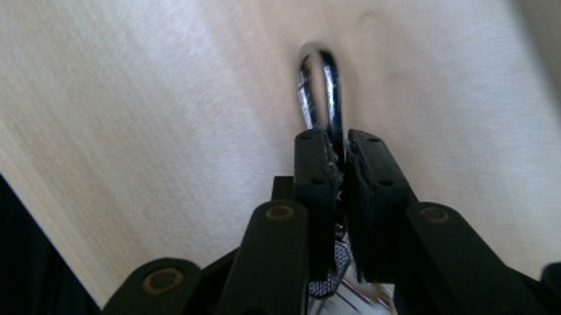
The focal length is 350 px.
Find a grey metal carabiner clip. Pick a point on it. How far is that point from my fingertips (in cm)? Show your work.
Where the fingertips would meet: at (334, 167), depth ≈ 11.2 cm
Grey metal carabiner clip: at (316, 55), depth ≈ 11.2 cm
Forward = object depth - fingertip depth = 11.2 - 11.2 = 0.0 cm
Right of the fingertips ≈ -0.6 cm
Down from the fingertips ≈ -3.5 cm
Distance = √(forward² + right² + down²) = √(0.0² + (-0.6)² + (-3.5)²) = 3.6 cm
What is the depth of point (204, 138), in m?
0.119
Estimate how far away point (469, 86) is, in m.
0.112
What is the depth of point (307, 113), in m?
0.114
